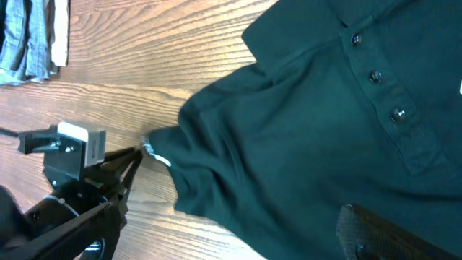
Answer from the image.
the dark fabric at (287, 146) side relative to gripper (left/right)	Right.
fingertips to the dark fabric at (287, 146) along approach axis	15.3 cm.
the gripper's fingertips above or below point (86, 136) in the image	Below.
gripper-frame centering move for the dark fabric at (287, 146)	6.3 cm right / 5.2 cm down.
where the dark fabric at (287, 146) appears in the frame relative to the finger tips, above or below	Above.
